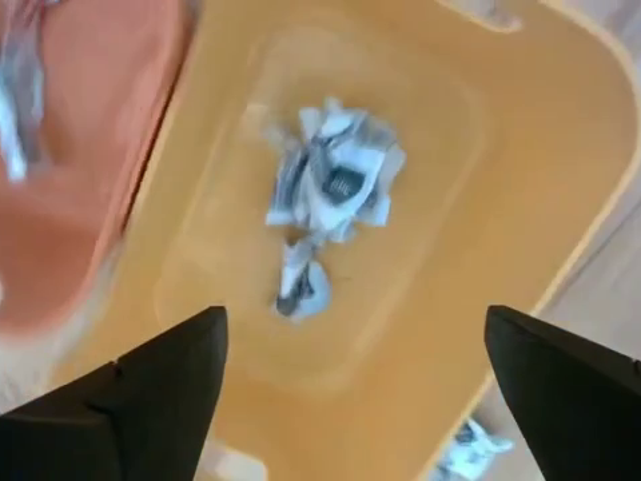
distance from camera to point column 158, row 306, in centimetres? 21.4
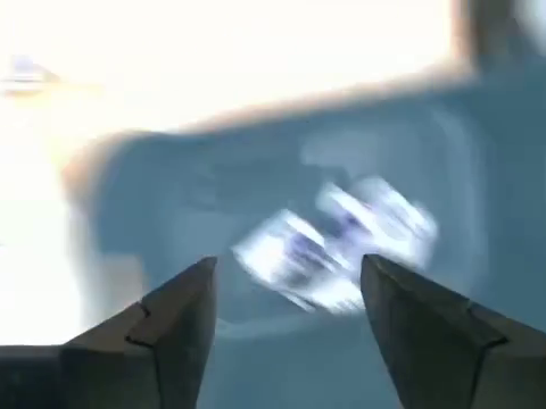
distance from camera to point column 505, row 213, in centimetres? 19.0
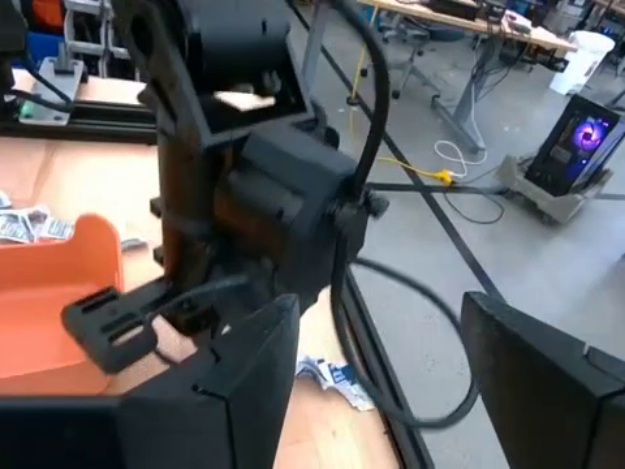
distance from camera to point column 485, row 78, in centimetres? 293.0
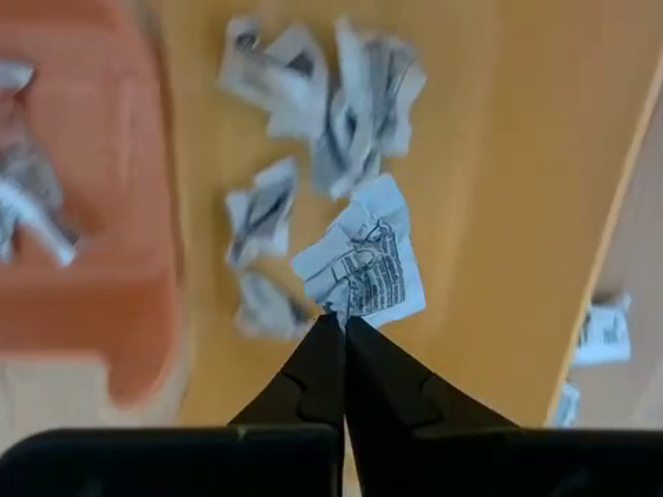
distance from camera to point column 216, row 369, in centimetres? 20.2
